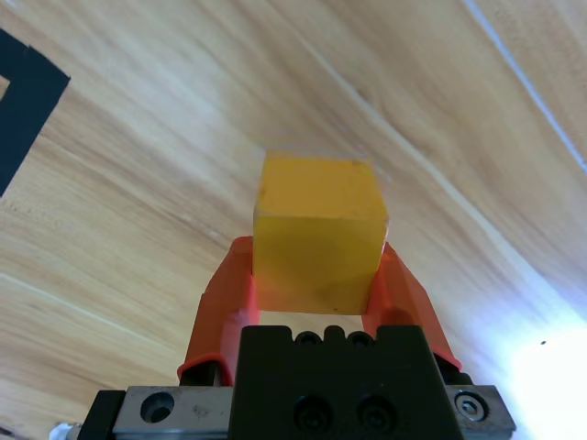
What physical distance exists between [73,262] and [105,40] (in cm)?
13.1

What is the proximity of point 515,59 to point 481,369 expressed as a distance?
0.262 m

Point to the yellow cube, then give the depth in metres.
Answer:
(319, 229), 0.112 metres

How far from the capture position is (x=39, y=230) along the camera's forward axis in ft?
0.681

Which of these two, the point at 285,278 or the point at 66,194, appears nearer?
the point at 285,278

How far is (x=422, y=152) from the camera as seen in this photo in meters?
0.213

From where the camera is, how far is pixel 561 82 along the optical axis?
20.2 centimetres

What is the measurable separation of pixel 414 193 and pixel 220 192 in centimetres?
12.0

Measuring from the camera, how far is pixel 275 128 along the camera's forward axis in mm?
196

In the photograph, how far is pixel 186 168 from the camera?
201 millimetres

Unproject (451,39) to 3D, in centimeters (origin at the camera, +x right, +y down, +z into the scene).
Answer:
(8.2, -9.7, 18.4)

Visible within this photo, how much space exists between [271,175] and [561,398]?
417 mm

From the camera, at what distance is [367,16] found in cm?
17.5

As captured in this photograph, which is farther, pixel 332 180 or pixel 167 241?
pixel 167 241

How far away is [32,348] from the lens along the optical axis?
9.80 inches

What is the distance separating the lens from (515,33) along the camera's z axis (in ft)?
0.612

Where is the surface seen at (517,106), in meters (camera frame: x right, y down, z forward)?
(0.130, -0.070, 0.206)
